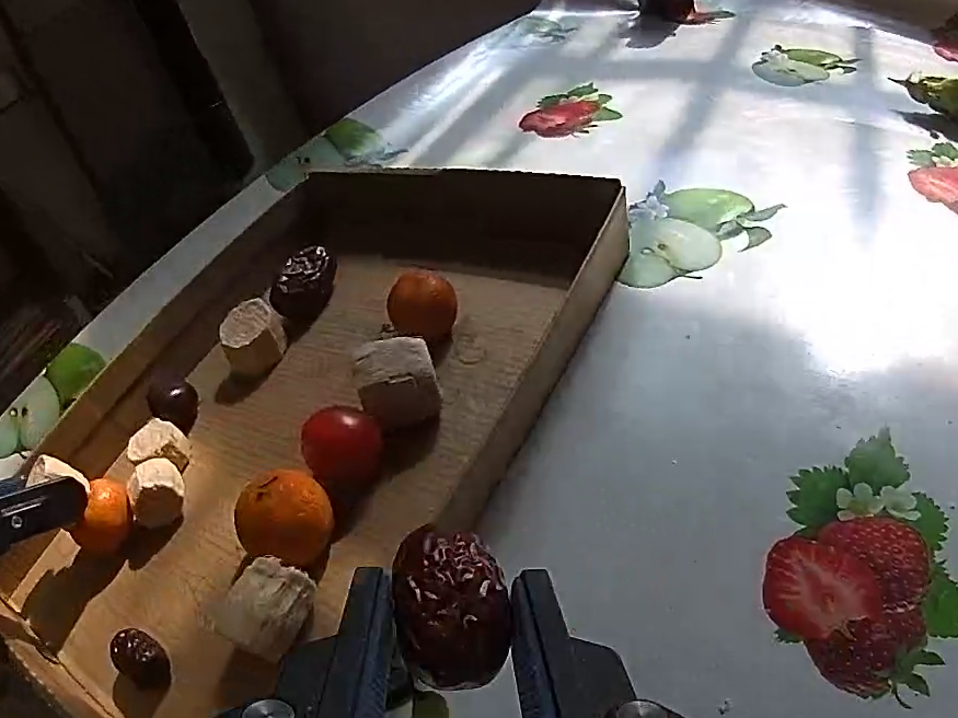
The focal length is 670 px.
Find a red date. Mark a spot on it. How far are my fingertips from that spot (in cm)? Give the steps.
Where the fingertips would meet: at (448, 597), depth ~ 12.9 cm
Red date: at (451, 606), depth ~ 11.0 cm
Ahead = object depth - fingertip depth = 11.0 - 12.9 = -1.9 cm
Right of the fingertips ~ 0.0 cm
Down from the fingertips ~ -0.4 cm
Total distance = sqrt(ahead**2 + right**2 + down**2) = sqrt((-1.9)**2 + 0.0**2 + (-0.4)**2) = 1.9 cm
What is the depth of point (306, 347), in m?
0.312
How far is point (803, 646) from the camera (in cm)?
16.1
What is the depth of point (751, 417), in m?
0.217
